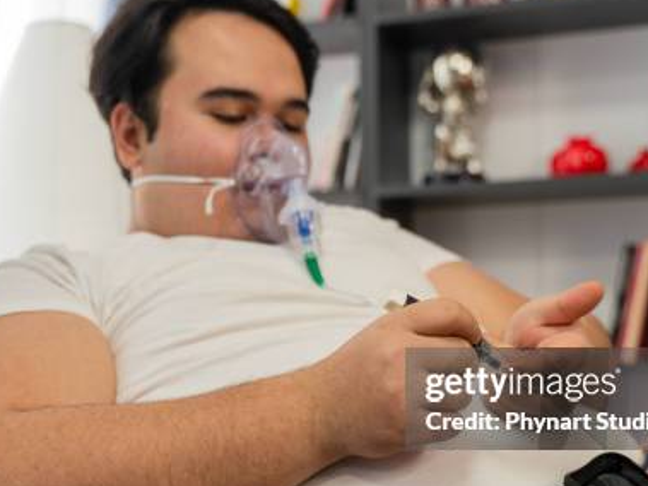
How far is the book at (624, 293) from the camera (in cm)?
254.9
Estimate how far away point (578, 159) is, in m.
2.63
